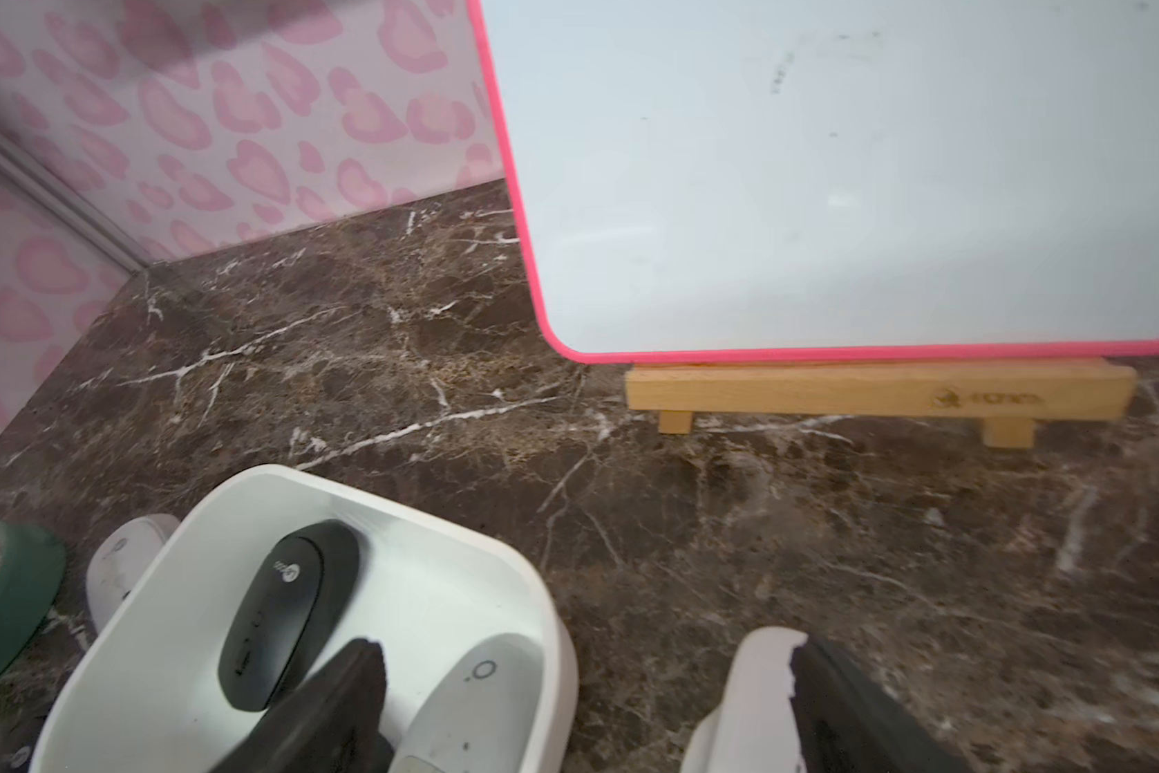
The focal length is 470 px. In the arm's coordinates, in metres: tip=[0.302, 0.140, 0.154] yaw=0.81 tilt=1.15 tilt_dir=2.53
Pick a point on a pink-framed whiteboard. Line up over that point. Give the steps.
Pink-framed whiteboard: pixel (882, 169)
Going straight down, the gripper lands at: (681, 732)
Offset right in the image ≈ 0.113 m
Offset up in the image ≈ 0.156 m
Image right, in the arm's axes = (cos(yaw), sin(yaw)) = (cos(0.81), sin(0.81)) = (0.689, 0.724)
Image up, in the arm's axes = (-sin(yaw), cos(yaw)) = (-0.724, 0.689)
Move = offset right * image right + offset up * image up = 0.113 * (0.689, 0.724) + 0.156 * (-0.724, 0.689) = (-0.035, 0.189) m
New position = tip + move = (0.302, 0.140) + (-0.035, 0.189) = (0.267, 0.329) m
Distance to move = sqrt((-0.035)^2 + 0.189^2) = 0.192 m
Already lined up (within 0.02 m)? 0.192 >= 0.02, so no
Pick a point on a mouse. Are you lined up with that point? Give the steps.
Mouse: pixel (296, 599)
Going straight down, the gripper lands at: (681, 732)
Offset right in the image ≈ -0.202 m
Offset up in the image ≈ 0.057 m
Image right, in the arm's axes = (cos(yaw), sin(yaw)) = (cos(0.81), sin(0.81)) = (0.689, 0.724)
Image up, in the arm's axes = (-sin(yaw), cos(yaw)) = (-0.724, 0.689)
Move = offset right * image right + offset up * image up = -0.202 * (0.689, 0.724) + 0.057 * (-0.724, 0.689) = (-0.180, -0.107) m
New position = tip + move = (0.302, 0.140) + (-0.180, -0.107) = (0.122, 0.033) m
Distance to move = sqrt((-0.180)^2 + (-0.107)^2) = 0.209 m
Lined up (within 0.02 m)? 0.209 >= 0.02, so no
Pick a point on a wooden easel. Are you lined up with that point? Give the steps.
Wooden easel: pixel (1001, 391)
Going straight down, the gripper lands at: (681, 732)
Offset right in the image ≈ 0.147 m
Offset up in the image ≈ 0.098 m
Image right, in the arm's axes = (cos(yaw), sin(yaw)) = (cos(0.81), sin(0.81)) = (0.689, 0.724)
Image up, in the arm's axes = (-sin(yaw), cos(yaw)) = (-0.724, 0.689)
Move = offset right * image right + offset up * image up = 0.147 * (0.689, 0.724) + 0.098 * (-0.724, 0.689) = (0.030, 0.174) m
New position = tip + move = (0.302, 0.140) + (0.030, 0.174) = (0.332, 0.314) m
Distance to move = sqrt(0.030^2 + 0.174^2) = 0.177 m
Lined up (within 0.02 m)? 0.177 >= 0.02, so no
